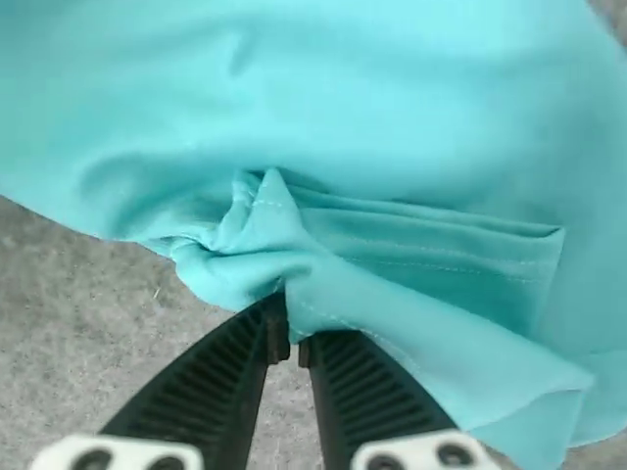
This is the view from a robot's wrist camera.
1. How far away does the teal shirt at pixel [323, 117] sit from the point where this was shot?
13.0 cm
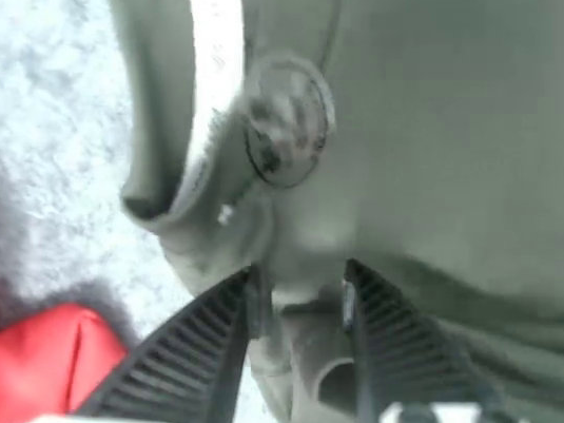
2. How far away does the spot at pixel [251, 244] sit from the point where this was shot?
13.4 cm
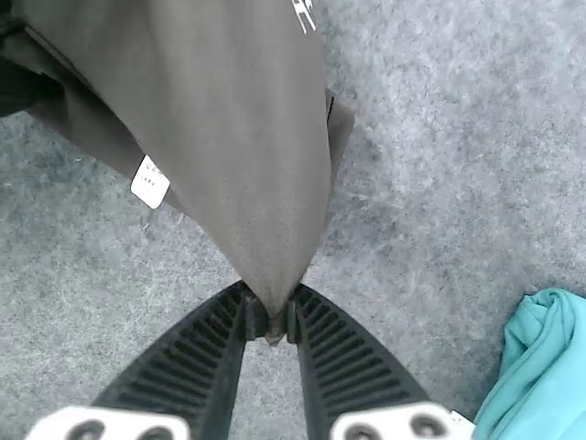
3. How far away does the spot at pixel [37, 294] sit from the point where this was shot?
20.9 cm
